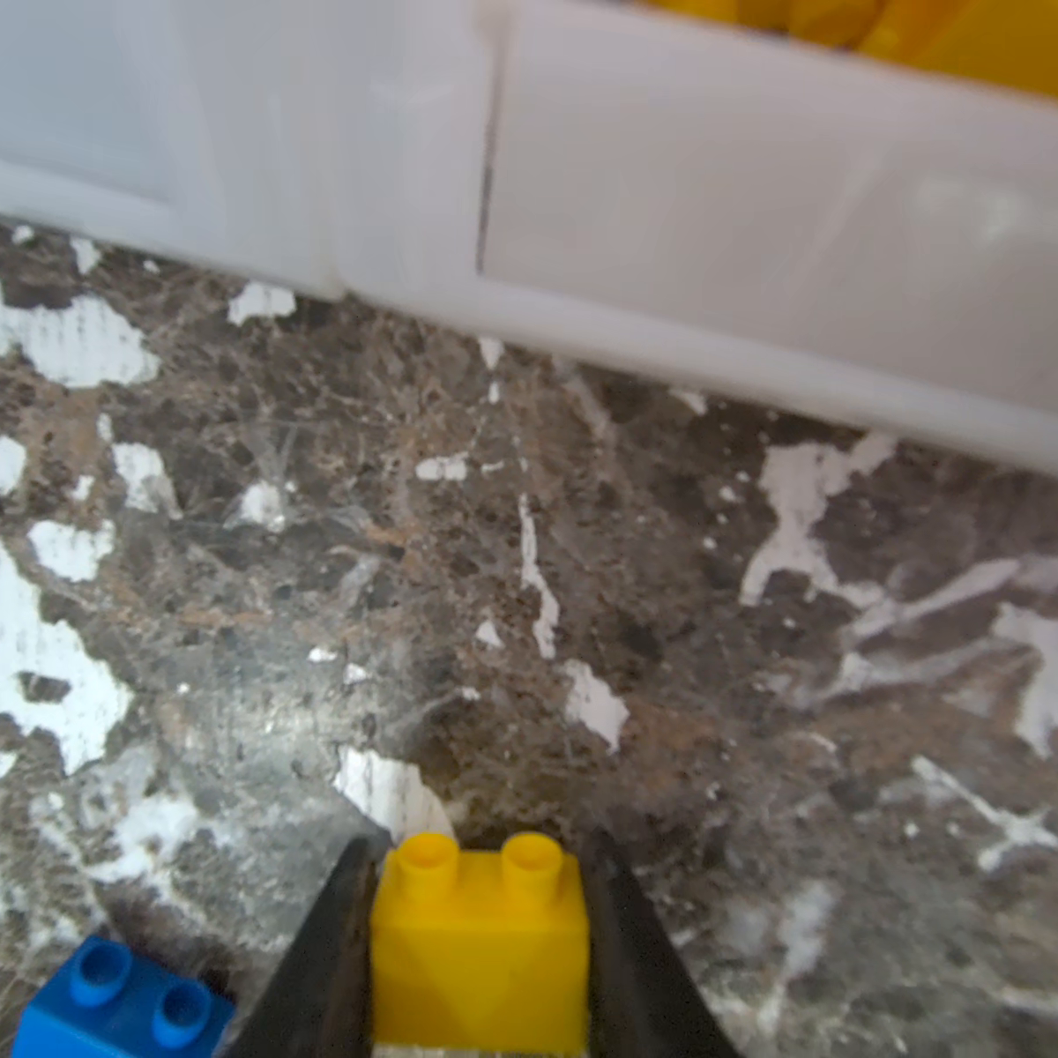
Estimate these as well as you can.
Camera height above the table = 9.5 centimetres
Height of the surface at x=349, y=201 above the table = 4.0 centimetres
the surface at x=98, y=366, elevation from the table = 0.0 centimetres
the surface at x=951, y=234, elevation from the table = 4.2 centimetres
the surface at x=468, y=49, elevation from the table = 4.9 centimetres
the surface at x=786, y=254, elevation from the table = 4.0 centimetres
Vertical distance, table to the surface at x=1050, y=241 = 4.3 centimetres
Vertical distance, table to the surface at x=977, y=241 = 4.2 centimetres
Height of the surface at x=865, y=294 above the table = 3.9 centimetres
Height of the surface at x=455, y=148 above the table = 4.4 centimetres
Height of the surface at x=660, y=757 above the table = 0.0 centimetres
